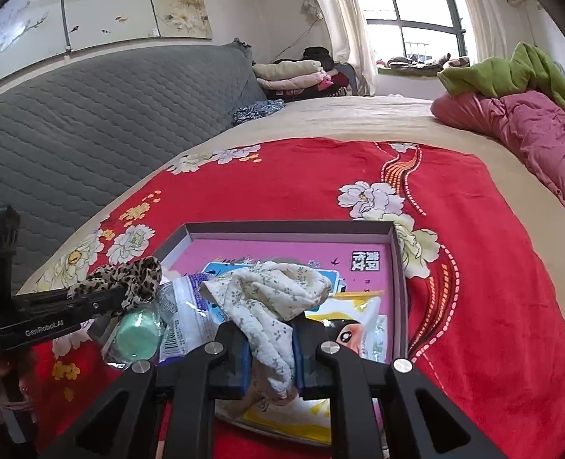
The depth of the point at [408, 262] is 22.9 cm.
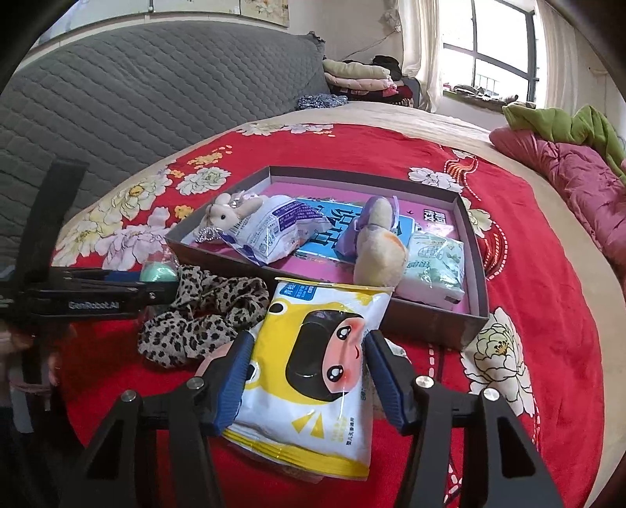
The depth of the point at [380, 80] is 126.6 cm.
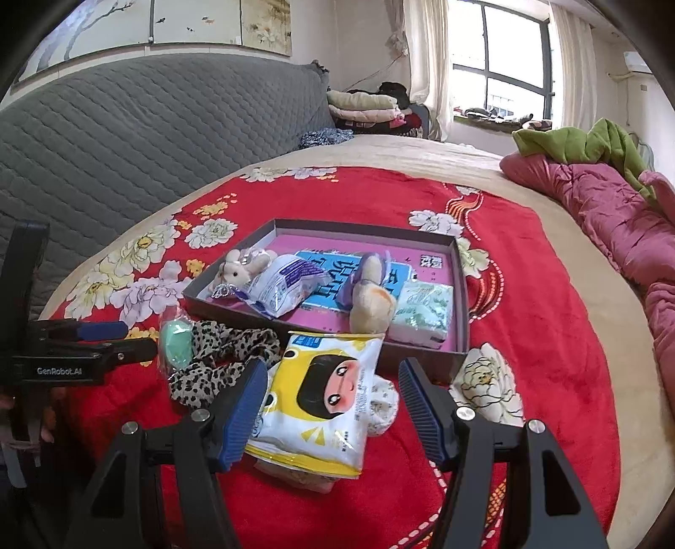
The depth of the point at [269, 194] is 57.0 cm.
